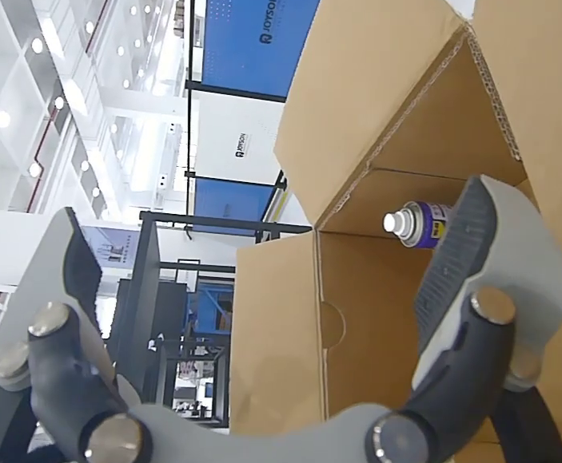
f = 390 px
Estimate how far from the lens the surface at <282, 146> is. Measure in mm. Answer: 491 millimetres
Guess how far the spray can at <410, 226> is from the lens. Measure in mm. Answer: 351 millimetres
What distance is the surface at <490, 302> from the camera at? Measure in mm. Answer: 77 millimetres
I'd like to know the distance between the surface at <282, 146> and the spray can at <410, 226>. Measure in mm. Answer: 208 millimetres
